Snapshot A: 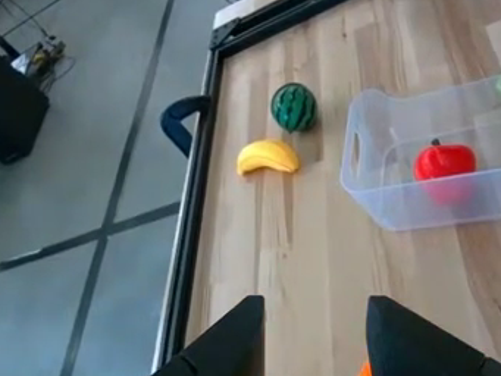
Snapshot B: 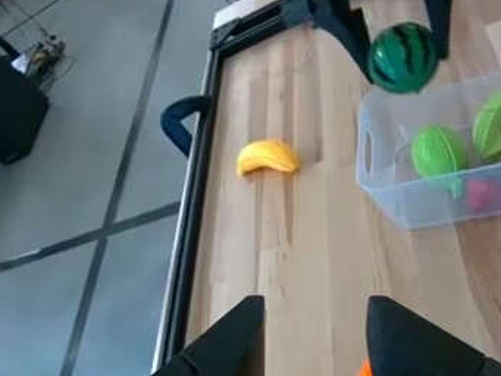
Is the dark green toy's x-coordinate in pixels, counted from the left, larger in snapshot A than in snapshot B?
no
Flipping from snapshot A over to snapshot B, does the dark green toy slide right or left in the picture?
right
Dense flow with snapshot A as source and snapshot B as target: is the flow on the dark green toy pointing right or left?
right
